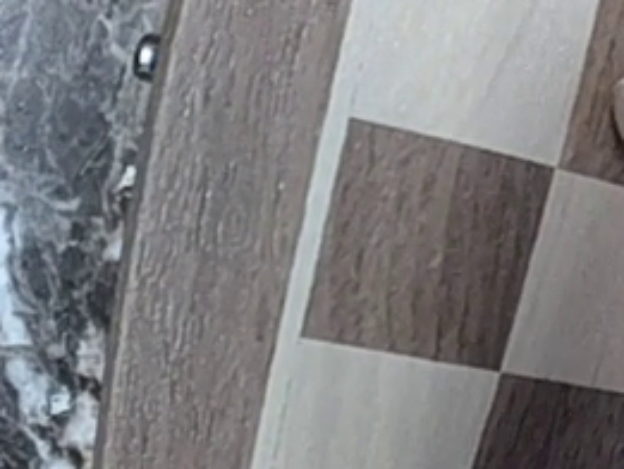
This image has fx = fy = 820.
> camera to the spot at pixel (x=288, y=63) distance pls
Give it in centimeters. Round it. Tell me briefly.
From the lens, the spot at pixel (x=288, y=63) is about 11 centimeters away.
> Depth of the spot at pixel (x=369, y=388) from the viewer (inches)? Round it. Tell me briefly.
The camera sees the spot at pixel (x=369, y=388) at a depth of 5 inches.
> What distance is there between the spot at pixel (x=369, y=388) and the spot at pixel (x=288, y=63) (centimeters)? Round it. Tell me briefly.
Straight-line distance, the spot at pixel (x=369, y=388) to the spot at pixel (x=288, y=63): 5 centimeters.
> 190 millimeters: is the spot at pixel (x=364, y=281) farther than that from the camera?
no
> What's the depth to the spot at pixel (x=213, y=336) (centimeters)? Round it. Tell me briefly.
The spot at pixel (x=213, y=336) has a depth from the camera of 11 centimeters.
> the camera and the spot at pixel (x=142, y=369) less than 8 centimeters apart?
no
